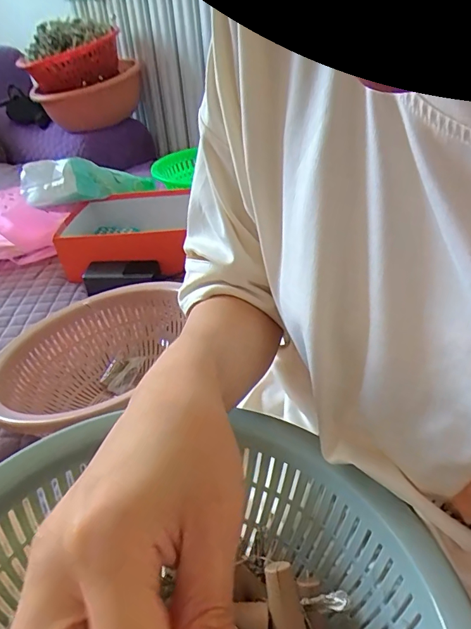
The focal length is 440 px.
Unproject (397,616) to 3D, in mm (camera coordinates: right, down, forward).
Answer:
(92, 171, 251)

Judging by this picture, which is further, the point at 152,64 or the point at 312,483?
the point at 152,64

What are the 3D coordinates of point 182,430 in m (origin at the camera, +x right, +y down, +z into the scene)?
(-0.019, 0.040, 0.153)

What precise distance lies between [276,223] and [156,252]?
0.538 m

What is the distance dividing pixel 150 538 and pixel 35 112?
162.4cm

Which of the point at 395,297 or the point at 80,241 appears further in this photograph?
the point at 80,241

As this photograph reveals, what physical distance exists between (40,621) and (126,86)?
149.9cm

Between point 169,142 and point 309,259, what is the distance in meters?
1.383

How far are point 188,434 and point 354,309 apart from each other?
0.125 m

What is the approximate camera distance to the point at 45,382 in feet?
2.071

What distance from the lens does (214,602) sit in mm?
134

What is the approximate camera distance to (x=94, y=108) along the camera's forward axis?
52.55 inches

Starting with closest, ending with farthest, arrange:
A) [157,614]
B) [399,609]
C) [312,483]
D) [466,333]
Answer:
[157,614]
[466,333]
[399,609]
[312,483]

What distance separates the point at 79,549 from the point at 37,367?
0.568 meters

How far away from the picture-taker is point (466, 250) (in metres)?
0.184

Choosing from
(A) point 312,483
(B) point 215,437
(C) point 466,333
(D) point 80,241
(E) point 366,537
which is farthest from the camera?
(D) point 80,241

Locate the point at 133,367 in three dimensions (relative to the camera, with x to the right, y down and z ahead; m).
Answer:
(-0.148, 0.077, 0.644)

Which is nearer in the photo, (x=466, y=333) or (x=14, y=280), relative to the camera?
(x=466, y=333)

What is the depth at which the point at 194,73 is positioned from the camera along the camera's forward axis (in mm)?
1264

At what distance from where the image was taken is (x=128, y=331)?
674mm

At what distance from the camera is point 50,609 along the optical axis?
124 millimetres

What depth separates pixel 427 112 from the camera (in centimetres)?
18.0

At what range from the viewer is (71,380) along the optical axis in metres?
0.638
